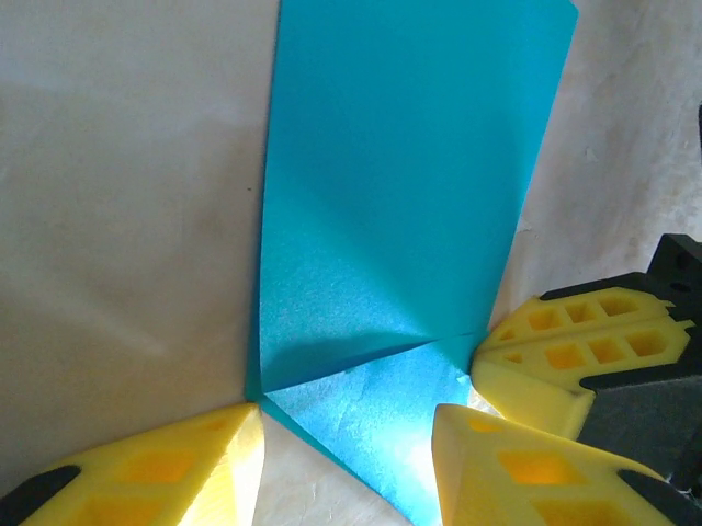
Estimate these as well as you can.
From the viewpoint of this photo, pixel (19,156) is 0.053 m away.
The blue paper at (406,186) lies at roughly 0.103 m from the camera.
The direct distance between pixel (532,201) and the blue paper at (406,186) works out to 0.069 m.
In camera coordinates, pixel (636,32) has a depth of 0.166 m.
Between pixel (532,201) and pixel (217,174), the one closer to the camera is pixel (217,174).
